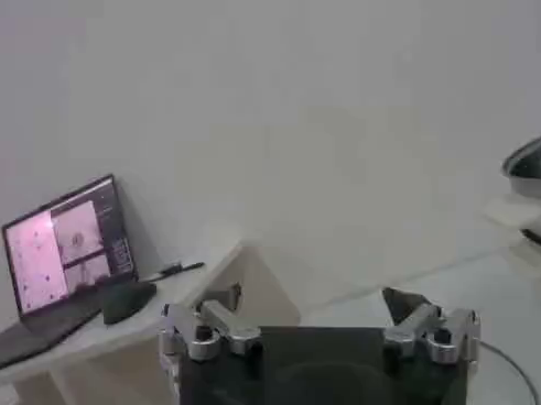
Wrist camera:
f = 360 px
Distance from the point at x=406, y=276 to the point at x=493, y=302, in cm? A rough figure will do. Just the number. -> 20
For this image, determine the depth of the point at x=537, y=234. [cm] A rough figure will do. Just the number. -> 36
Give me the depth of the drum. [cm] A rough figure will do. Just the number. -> not found
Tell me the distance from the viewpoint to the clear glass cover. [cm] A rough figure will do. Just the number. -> not in frame
